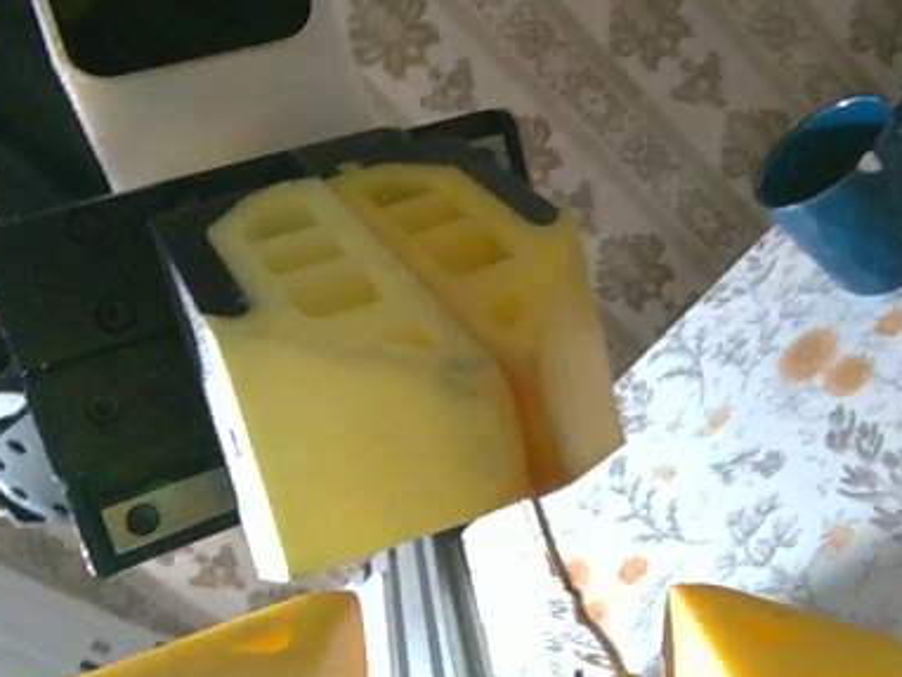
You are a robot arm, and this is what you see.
the blue mug forward separation from fingertips along the gripper's axis = 0.386m
sideways alignment to the blue mug = 0.184m to the right
